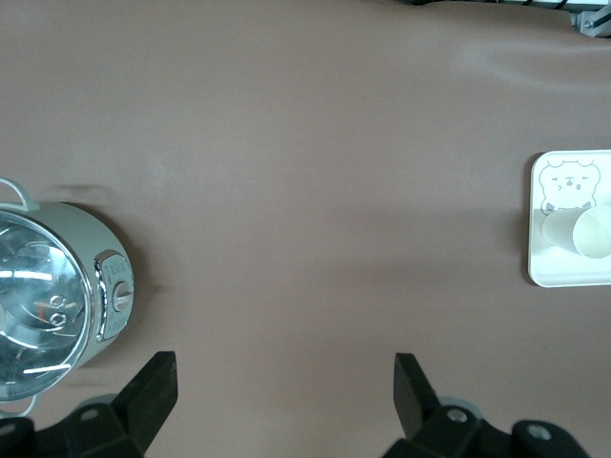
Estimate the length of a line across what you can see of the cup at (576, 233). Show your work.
True size ~ 6.7 cm
Endpoints: (576, 208), (576, 253)
Size in the image = 253 - 208 = 45 px
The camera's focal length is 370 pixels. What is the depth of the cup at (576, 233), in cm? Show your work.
Depth = focal length * true size / size in the image = 370 * 6.7 / 45 = 55.1 cm
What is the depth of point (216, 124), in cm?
56.5
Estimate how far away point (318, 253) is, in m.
0.593
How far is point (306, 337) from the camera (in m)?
0.606
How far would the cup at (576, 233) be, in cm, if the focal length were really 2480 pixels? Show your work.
Depth = focal length * true size / size in the image = 2480 * 6.7 / 45 = 369.2 cm
